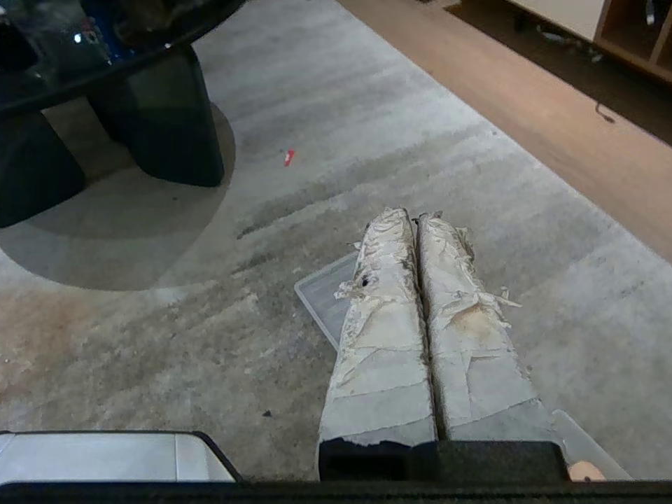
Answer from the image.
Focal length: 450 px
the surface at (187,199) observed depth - 110.0 centimeters
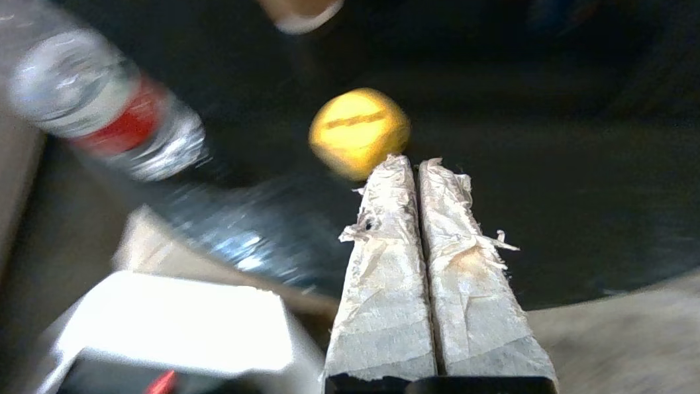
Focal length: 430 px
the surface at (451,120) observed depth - 36.5 centimeters
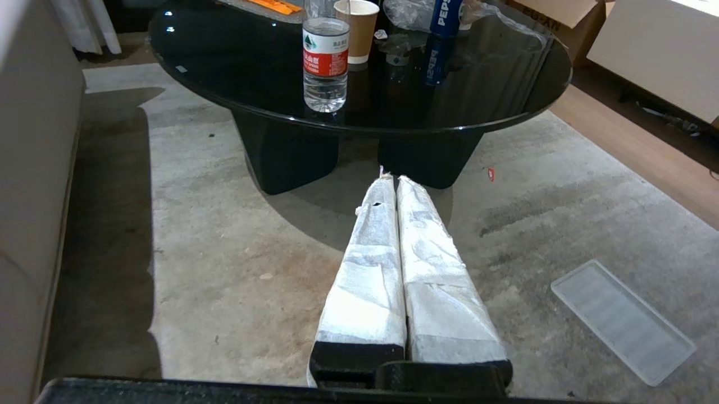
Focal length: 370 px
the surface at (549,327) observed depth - 80.5 centimeters
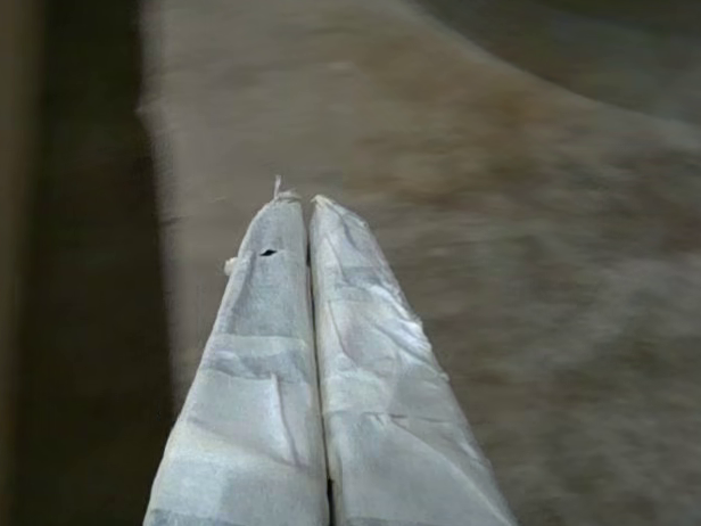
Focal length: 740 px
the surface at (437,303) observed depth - 79.8 centimeters
